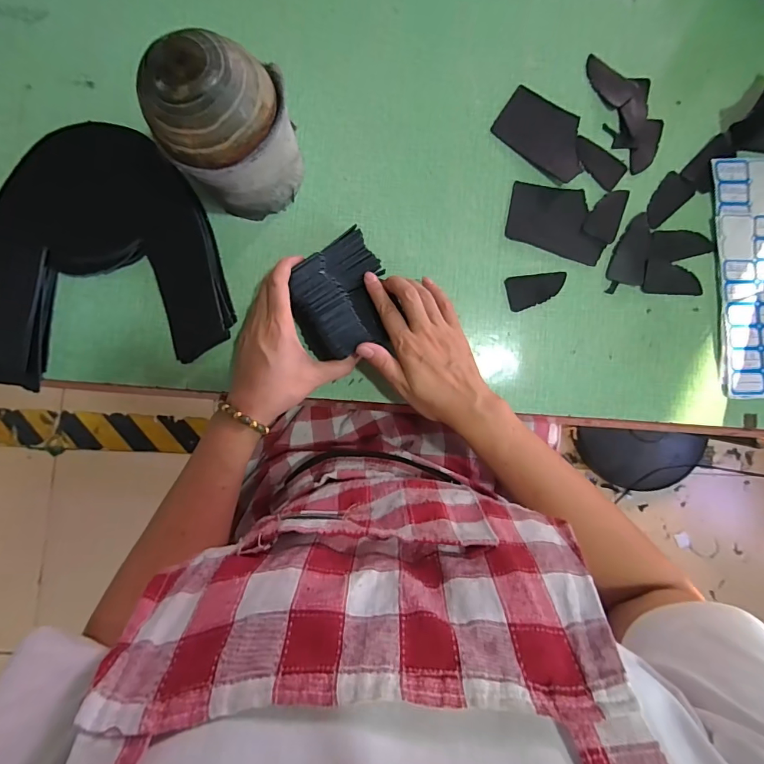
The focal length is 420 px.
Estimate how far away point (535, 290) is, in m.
0.449
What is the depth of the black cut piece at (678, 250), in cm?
45.6
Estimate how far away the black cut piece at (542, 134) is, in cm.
45.8
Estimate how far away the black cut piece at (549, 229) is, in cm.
45.8
